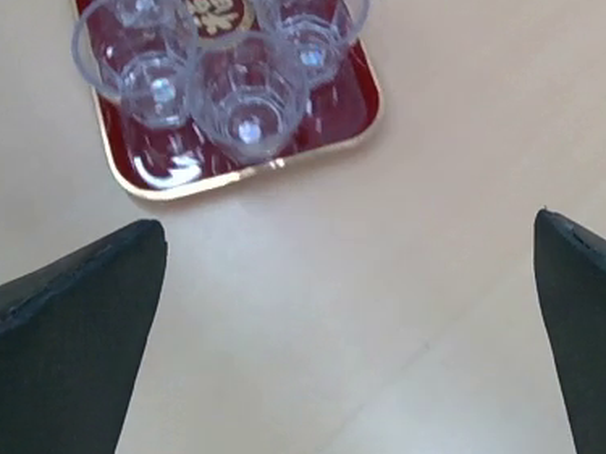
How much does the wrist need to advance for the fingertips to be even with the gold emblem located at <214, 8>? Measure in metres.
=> Close to 0.257 metres.
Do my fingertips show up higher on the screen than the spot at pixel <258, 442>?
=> Yes.
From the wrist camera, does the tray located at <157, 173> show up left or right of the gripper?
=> Left, no doubt.
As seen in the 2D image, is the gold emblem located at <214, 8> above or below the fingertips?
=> In the 2D image, the gold emblem located at <214, 8> is above the fingertips.
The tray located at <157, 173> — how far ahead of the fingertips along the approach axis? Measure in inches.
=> Close to 5.8 inches.
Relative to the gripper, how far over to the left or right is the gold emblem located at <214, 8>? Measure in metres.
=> Just about 0.095 metres to the left.
